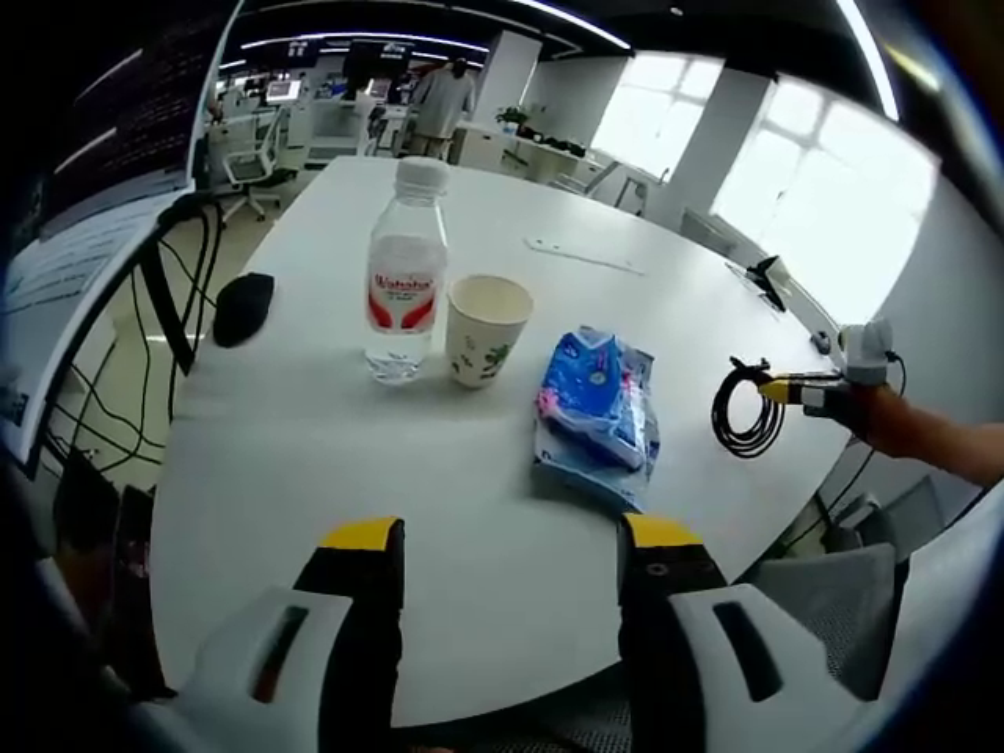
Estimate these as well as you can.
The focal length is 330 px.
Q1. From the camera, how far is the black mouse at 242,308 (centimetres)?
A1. 23.8

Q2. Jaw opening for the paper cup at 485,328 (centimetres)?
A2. 5.7

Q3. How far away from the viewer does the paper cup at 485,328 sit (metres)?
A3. 0.237

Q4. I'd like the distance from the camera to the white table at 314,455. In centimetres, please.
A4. 20.6

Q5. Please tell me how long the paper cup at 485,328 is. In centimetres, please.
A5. 9.5

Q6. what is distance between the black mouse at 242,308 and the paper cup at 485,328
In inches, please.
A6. 9.6

